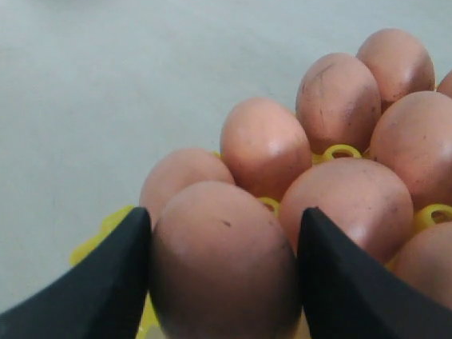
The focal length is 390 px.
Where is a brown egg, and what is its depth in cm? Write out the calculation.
Position in the image: (223, 263)
Endpoints: (152, 260), (295, 260)
Span in pixels = 295 - 152 = 143 px
Actual span ~ 3.7 cm
Depth = focal length * actual span / span in pixels = 390 * 3.7 / 143 = 10.1 cm
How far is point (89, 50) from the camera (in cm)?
42.5
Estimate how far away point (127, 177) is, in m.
0.265
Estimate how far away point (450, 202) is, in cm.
16.5
